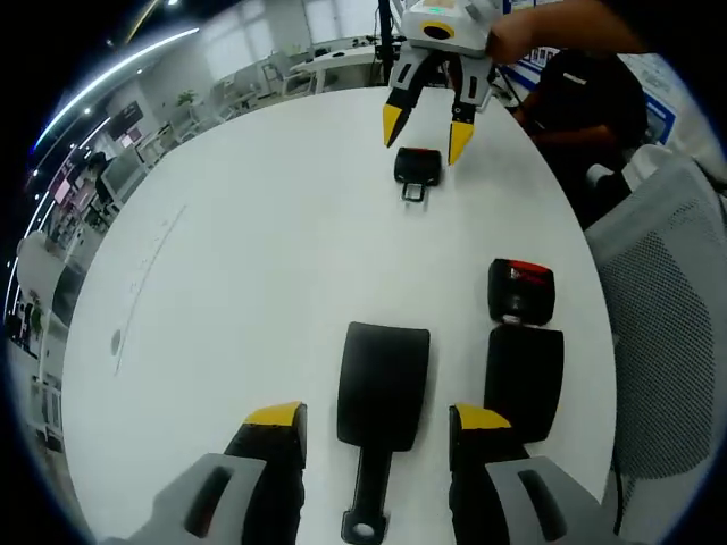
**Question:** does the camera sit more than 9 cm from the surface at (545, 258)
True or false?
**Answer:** True.

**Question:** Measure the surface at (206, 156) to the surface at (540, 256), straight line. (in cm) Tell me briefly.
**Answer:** About 59.3 cm.

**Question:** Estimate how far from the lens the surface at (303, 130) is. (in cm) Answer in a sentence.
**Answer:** It's roughly 33.3 cm from the lens.

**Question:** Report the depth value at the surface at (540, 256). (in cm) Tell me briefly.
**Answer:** Roughly 18.7 cm.

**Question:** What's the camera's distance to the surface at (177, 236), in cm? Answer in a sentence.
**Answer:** Its depth is about 24.9 cm.

